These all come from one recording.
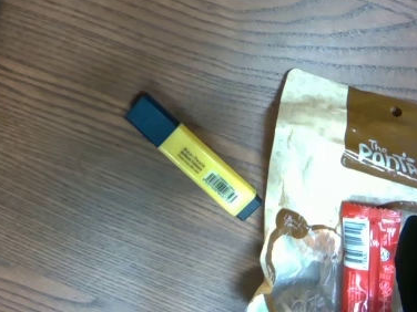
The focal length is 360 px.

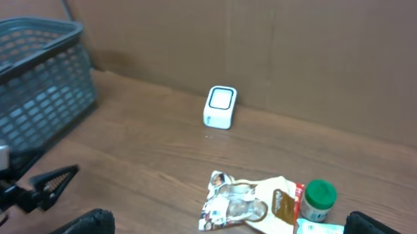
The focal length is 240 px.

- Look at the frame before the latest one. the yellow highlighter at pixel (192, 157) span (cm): 11.6
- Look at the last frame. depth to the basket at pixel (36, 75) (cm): 62.1
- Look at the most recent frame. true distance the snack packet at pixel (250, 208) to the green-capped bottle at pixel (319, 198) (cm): 14.9
